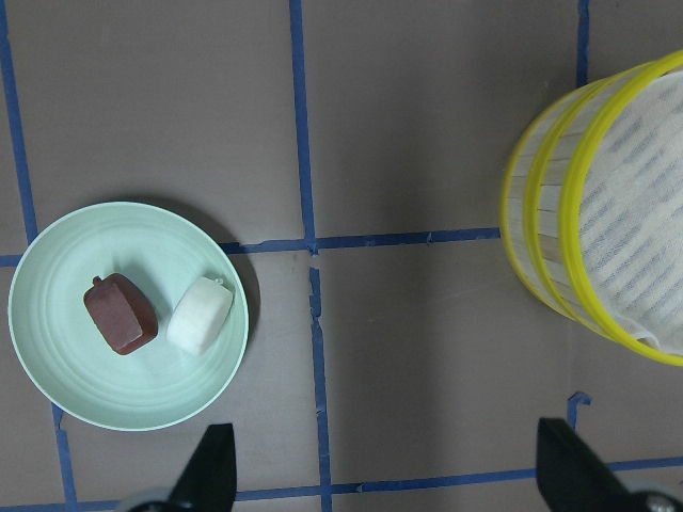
**Question:** Which is nearer to us in this shot, pixel (486, 408) or pixel (201, 454)?
[a] pixel (201, 454)
[b] pixel (486, 408)
**Answer:** a

**Question:** How far is pixel (427, 52) away from pixel (201, 454)?
[a] 26.5 centimetres
[b] 38.9 centimetres
[c] 57.2 centimetres
[d] 84.1 centimetres
**Answer:** b

**Question:** depth of pixel (629, 168)
[a] 35.7 centimetres
[b] 58.8 centimetres
**Answer:** a

**Question:** How far is pixel (57, 89) from me, looking through this camera?
[a] 41.6 centimetres
[b] 20.6 centimetres
**Answer:** a

**Question:** Not the pixel distance, the real one: how far is pixel (486, 408) from pixel (57, 89)?
[a] 47.8 centimetres
[b] 148.2 centimetres
[c] 101.6 centimetres
[d] 69.7 centimetres
**Answer:** a

